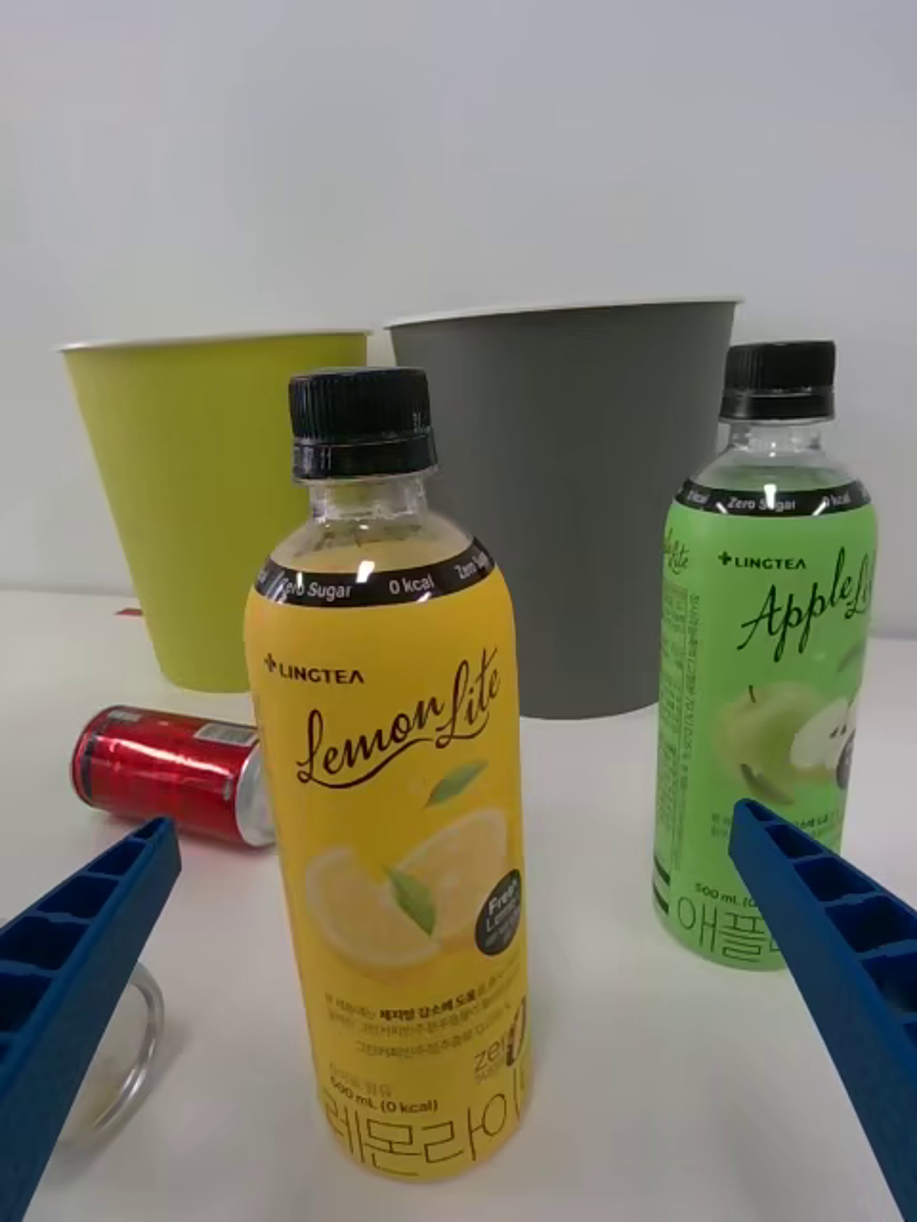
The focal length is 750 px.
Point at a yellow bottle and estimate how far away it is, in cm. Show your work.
Position in the image: (398, 821)
Edges: (270, 781), (518, 767)
Size in pixels = sqrt((518 - 270)**2 + (781 - 767)**2) = 248 px
True size ~ 5.7 cm
Distance from the camera = focal length * true size / size in pixels = 750 * 5.7 / 248 = 17.2 cm
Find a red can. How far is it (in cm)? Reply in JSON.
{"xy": [172, 770], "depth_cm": 33.7}
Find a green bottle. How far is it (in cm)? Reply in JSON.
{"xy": [767, 709], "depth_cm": 22.4}
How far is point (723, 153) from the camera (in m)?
0.46
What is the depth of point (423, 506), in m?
0.17
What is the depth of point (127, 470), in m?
0.46
